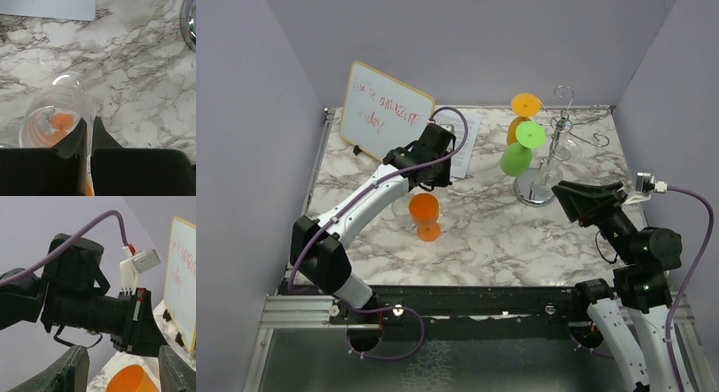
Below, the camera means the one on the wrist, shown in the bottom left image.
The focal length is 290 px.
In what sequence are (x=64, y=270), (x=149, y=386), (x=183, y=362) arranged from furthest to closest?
(x=149, y=386)
(x=64, y=270)
(x=183, y=362)

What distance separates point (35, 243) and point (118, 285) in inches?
11.98

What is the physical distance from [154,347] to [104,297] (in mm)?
113

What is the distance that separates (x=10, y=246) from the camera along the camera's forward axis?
868 mm

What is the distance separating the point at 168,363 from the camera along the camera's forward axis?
4.31 inches

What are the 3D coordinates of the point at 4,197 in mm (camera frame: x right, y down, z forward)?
(-260, -268, 868)

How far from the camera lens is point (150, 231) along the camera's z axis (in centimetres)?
106.1

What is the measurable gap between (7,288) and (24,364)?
20.84 inches

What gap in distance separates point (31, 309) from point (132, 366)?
22.4 cm

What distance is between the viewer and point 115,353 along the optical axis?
1.00 m

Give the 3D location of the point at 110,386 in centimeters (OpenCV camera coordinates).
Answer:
(2.2, 16.7, 51.9)

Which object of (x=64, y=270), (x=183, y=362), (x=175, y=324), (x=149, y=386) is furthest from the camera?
(x=175, y=324)

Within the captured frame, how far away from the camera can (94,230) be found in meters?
0.99

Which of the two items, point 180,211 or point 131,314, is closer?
point 131,314

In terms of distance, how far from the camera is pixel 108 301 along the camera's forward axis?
424mm

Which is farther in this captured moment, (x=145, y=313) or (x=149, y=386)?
(x=149, y=386)

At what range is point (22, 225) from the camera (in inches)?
34.89

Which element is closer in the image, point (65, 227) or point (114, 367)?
point (114, 367)

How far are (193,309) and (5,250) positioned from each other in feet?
1.79

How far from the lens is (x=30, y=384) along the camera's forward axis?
9.5 cm

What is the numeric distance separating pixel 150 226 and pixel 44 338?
20.94 inches

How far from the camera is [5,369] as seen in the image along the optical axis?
0.85 m

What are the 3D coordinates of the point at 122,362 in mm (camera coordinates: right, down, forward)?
(74, 210, 876)
